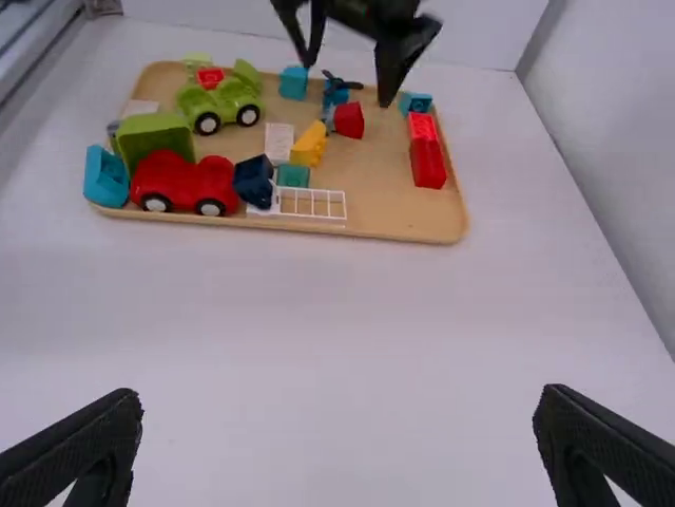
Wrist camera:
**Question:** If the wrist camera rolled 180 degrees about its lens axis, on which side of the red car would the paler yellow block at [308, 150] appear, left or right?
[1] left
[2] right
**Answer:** [1] left

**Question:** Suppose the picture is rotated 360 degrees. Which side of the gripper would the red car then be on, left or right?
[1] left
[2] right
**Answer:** [1] left

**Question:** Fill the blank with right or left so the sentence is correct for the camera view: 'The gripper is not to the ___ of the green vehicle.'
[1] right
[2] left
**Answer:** [2] left

